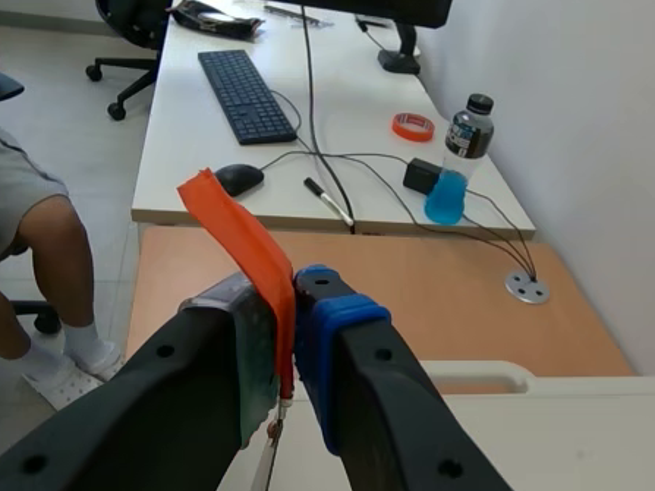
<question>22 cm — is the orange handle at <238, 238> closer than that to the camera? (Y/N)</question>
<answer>Y</answer>
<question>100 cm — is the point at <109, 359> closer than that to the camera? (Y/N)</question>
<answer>N</answer>
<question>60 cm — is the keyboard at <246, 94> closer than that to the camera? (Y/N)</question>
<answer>N</answer>
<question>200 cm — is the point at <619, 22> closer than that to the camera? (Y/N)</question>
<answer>Y</answer>
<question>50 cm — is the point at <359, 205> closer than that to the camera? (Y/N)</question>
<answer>N</answer>
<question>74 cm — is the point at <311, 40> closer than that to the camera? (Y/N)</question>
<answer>N</answer>
